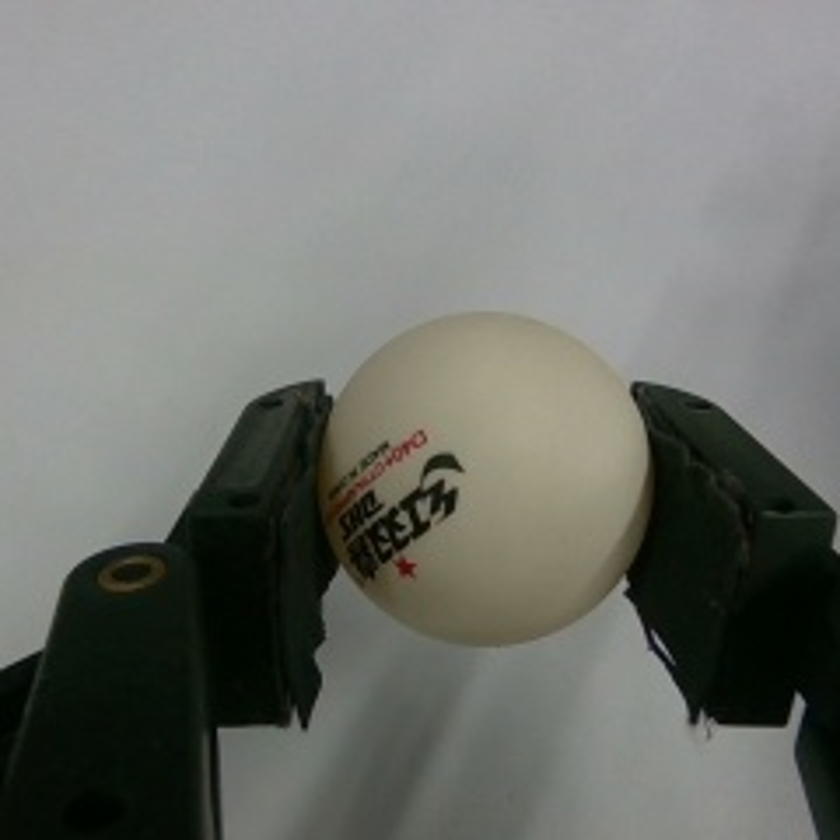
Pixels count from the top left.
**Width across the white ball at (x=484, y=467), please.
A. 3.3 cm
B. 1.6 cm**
A

